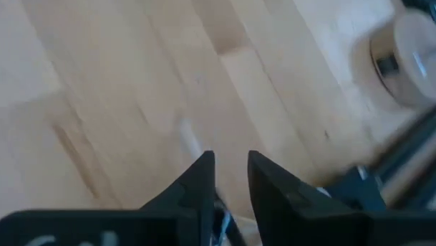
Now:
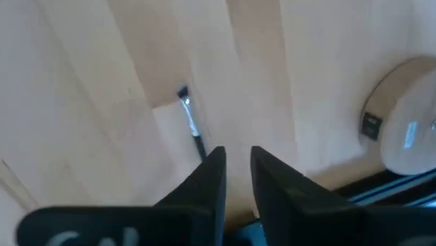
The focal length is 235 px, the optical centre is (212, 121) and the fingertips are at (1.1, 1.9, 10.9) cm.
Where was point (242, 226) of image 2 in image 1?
[336, 184]
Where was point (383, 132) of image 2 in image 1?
[401, 61]
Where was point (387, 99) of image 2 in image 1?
[386, 35]
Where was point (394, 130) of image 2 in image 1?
[407, 59]
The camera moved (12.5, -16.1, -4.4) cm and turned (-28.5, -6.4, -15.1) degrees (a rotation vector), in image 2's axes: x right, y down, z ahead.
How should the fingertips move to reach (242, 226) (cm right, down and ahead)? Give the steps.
In image 1: (336, 184)
Lens distortion: small
Without the rotation = (336, 184) rotated by (28.5, 6.4, 15.1) degrees = (360, 101)
Parallax in y = 101 − 226 = -125 px
Pixels from centre = 101 − 121 = -20 px
Depth = (focal length × move down − pixels from centre × move ahead) ÷ parallax = (235 × (-16.1) − (-20) × (-4.4)) ÷ (-125) = (-3783.5 − 88) ÷ (-125) = -3871.5 ÷ (-125) = 31.0 cm
Right of the camera = (x − centre x) × depth ÷ focal length = (242 − 212) × 31.0 ÷ 235 = 4.0 cm
Down from the camera = (y − centre y) × depth ÷ focal length = (226 − 121) × 31.0 ÷ 235 = 13.9 cm
Offset = (right, down, depth) − fingertips = (4.0, 13.9, 31.0) − (1.1, 1.9, 10.9) = (2.9, 12.0, 20.1) cm
Would closing now pinch that exact spot? no
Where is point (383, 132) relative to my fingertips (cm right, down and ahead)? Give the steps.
In image 1: (401, 61)
Lens distortion: small
Without the rotation = (401, 61) rotated by (28.5, 6.4, 15.1) degrees = (540, -27)
Parallax in y = -27 − 132 = -159 px
Pixels from centre = -27 − 121 = -148 px
Depth = (focal length × move down − pixels from centre × move ahead) ÷ parallax = (235 × (-16.1) − (-148) × (-4.4)) ÷ (-159) = (-3783.5 − 651.2) ÷ (-159) = -4434.7 ÷ (-159) = 27.9 cm
Right of the camera ≈ 20.6 cm
Down from the camera ≈ 1.3 cm
Offset = (right, down, depth) − fingertips = (20.6, 1.3, 27.9) − (1.1, 1.9, 10.9) = (19.5, -0.6, 17.0) cm
Would closing now pinch that exact spot? no
